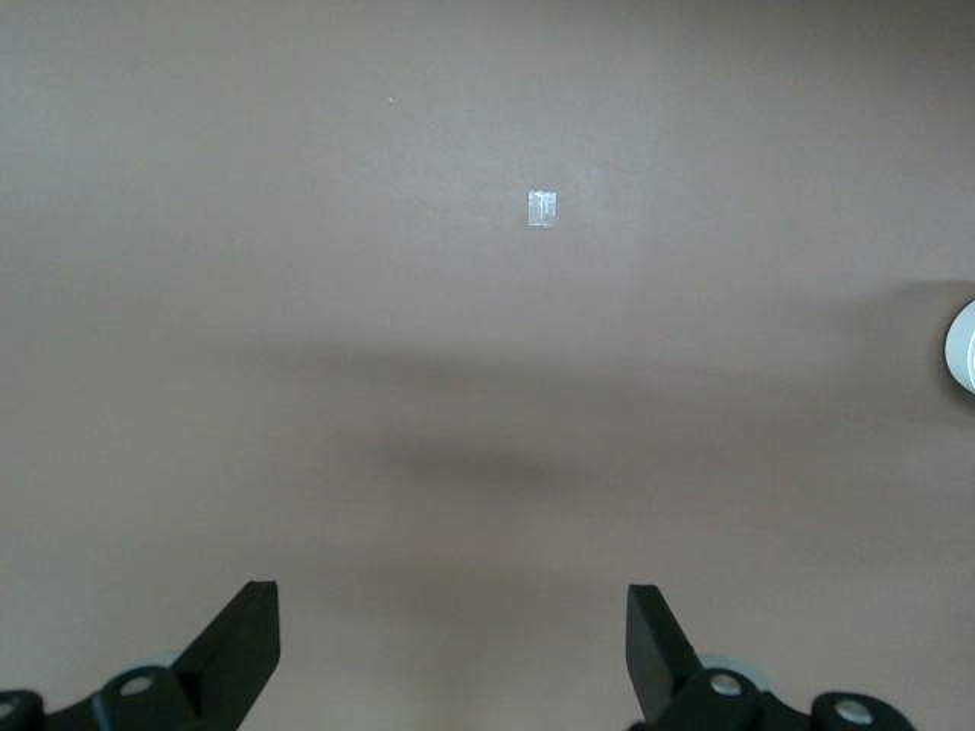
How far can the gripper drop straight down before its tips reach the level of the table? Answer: 39.9 centimetres
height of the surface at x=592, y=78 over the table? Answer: 0.0 centimetres
